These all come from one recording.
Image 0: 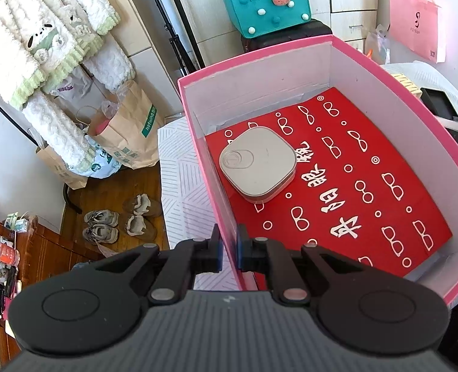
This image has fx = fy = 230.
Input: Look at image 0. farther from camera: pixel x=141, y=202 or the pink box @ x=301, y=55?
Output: pixel x=141, y=202
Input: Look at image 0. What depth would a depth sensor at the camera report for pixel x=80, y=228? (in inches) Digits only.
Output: 44.3
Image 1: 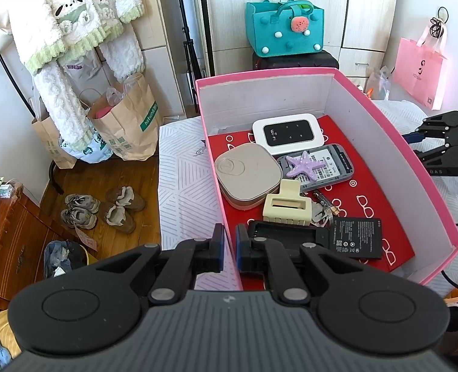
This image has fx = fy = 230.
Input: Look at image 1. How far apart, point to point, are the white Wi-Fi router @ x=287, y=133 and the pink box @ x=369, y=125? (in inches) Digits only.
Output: 4.6
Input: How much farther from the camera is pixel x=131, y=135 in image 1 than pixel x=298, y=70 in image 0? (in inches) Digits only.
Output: 25.5
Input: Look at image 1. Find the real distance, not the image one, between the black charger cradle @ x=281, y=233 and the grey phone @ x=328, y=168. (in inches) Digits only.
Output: 4.4
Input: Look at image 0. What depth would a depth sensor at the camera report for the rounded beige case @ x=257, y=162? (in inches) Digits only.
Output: 9.3
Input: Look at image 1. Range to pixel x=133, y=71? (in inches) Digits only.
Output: 36.0
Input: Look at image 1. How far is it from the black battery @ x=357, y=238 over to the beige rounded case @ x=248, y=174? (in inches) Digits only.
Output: 5.7
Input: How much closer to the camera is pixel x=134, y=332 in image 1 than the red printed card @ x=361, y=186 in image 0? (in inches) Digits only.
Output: 6.4
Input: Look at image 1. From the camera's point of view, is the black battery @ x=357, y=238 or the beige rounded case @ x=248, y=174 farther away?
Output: beige rounded case
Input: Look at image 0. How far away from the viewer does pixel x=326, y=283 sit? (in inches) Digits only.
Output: 2.6
